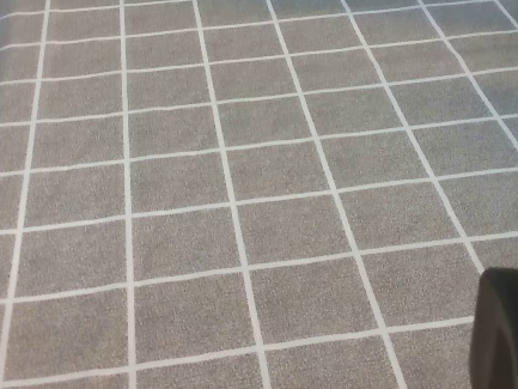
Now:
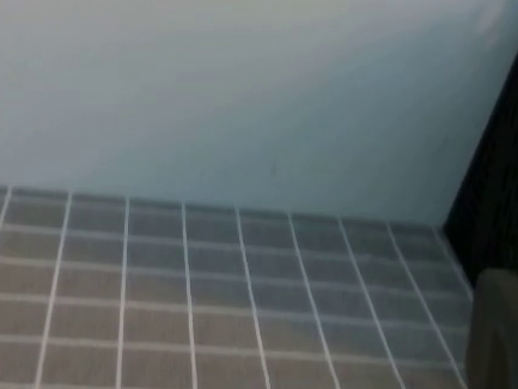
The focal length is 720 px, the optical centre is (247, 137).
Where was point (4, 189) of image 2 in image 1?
out of view
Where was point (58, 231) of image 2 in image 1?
out of view
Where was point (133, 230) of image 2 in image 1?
out of view
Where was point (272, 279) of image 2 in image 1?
out of view
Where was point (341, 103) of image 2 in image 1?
out of view
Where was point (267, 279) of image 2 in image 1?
out of view
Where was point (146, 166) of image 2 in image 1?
out of view
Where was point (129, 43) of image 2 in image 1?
out of view
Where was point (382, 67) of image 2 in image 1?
out of view
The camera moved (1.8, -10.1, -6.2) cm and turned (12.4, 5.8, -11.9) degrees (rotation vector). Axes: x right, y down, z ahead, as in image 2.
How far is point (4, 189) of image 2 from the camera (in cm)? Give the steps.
In image 1: out of view, so can't triangulate
Depth ≈ 62.7 cm
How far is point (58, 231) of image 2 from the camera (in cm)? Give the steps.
In image 1: out of view, so can't triangulate
Depth ≈ 59.1 cm
